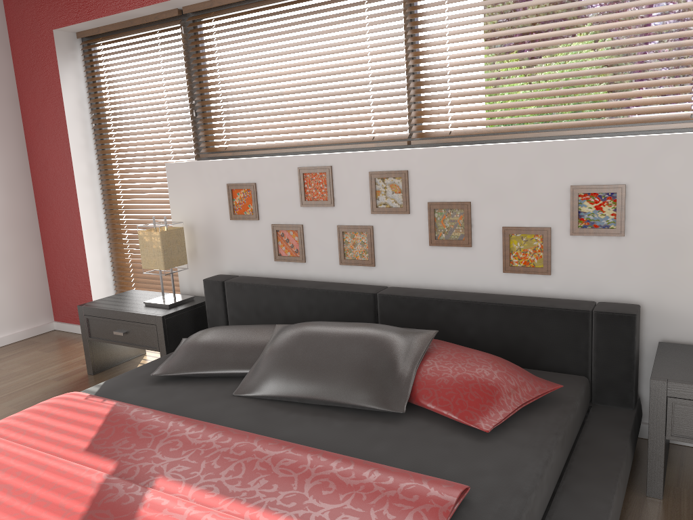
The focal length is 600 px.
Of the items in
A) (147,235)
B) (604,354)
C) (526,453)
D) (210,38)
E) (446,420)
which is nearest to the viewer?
(526,453)

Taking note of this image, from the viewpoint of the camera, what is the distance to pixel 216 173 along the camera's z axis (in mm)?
3329

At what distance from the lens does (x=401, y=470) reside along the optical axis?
1.66 m

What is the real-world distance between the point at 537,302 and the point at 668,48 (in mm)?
1120

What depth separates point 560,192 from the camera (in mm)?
2418

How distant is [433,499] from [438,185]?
1512mm

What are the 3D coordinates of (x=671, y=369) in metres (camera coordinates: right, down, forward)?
(1.10, 0.37, 2.03)

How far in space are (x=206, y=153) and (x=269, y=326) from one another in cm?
153

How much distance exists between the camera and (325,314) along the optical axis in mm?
2900

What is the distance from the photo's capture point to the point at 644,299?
2.34m

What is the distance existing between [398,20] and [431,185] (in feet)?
2.81

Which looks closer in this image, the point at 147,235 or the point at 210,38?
the point at 147,235

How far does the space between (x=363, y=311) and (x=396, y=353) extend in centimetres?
63

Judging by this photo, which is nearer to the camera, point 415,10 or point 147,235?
point 415,10

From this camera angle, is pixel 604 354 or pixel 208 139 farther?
pixel 208 139

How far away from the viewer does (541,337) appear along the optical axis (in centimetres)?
238

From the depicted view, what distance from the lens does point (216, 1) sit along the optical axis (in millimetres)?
3418

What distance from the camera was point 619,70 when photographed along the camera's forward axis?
2.47 metres

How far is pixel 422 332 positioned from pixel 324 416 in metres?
0.50

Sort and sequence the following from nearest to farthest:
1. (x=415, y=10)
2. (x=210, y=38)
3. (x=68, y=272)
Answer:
(x=415, y=10), (x=210, y=38), (x=68, y=272)

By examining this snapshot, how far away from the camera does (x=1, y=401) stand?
3.24 meters

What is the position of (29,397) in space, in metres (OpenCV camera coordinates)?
(-1.73, 0.75, 3.27)

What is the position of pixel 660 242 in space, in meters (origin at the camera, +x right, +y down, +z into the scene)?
(1.19, -0.07, 2.27)
